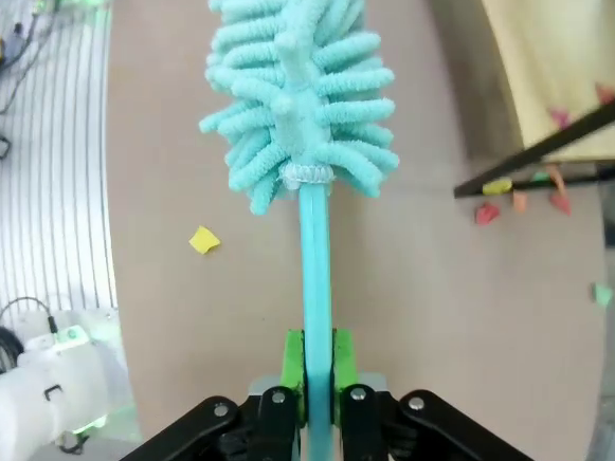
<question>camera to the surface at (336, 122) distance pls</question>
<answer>12.0 centimetres</answer>
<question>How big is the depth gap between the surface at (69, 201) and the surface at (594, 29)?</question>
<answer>35.1 centimetres</answer>
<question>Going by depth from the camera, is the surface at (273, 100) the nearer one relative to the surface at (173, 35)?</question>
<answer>yes</answer>
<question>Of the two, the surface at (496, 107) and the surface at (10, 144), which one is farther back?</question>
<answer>the surface at (10, 144)</answer>
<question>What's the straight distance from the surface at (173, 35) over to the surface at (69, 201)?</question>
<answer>34.8 centimetres</answer>
